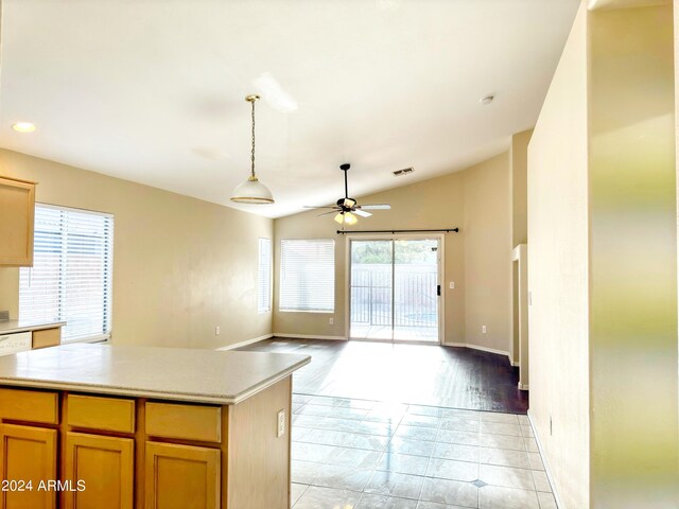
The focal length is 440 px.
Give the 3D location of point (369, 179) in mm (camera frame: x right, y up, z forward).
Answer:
(504, 1248, 7316)

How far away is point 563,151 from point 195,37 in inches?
86.6

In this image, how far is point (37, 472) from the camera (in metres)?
1.97

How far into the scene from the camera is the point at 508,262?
716 centimetres

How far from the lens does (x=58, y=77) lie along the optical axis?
284 cm

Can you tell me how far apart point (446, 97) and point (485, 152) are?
3.02 m

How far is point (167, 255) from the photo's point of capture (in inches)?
227

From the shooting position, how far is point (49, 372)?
2029mm

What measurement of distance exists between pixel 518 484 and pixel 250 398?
199 cm

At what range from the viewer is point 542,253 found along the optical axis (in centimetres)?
313

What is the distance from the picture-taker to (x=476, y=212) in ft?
25.6

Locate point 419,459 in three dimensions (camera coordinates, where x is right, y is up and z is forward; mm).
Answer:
(583, -1493, 3189)

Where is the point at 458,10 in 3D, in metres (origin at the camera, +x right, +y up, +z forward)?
(0.76, 1.56, 2.80)

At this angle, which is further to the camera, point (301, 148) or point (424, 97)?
point (301, 148)

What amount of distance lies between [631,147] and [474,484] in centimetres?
222

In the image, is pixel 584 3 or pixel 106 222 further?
pixel 106 222

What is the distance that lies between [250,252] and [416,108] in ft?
15.2

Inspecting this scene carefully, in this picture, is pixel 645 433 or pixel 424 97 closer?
pixel 645 433

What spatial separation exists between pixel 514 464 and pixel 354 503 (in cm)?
125

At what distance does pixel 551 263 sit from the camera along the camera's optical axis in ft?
9.05

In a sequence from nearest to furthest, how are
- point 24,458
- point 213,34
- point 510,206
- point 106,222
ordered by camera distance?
point 24,458 → point 213,34 → point 106,222 → point 510,206

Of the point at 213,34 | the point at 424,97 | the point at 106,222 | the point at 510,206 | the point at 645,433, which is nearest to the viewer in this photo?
the point at 645,433

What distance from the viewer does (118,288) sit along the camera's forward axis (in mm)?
4934
